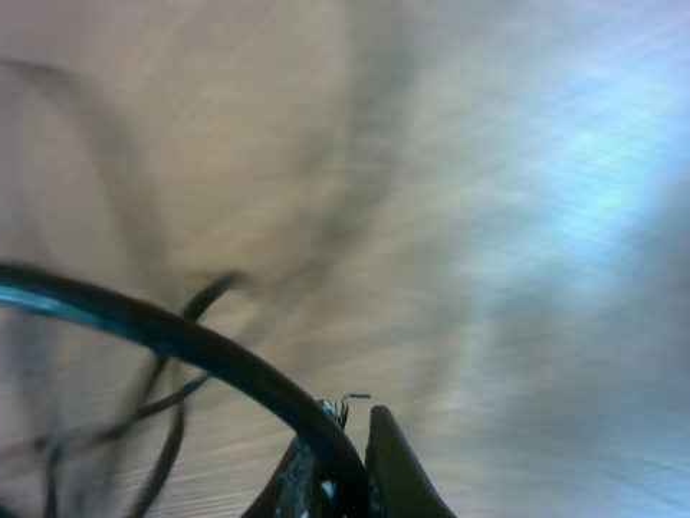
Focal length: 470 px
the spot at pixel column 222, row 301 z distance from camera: 9.5 inches
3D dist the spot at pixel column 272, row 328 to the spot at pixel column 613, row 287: 5.7 inches
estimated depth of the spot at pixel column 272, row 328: 8.8 inches
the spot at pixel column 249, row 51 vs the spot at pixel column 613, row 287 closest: the spot at pixel column 613, row 287
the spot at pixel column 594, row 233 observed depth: 5.7 inches
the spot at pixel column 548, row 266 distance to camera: 6.1 inches
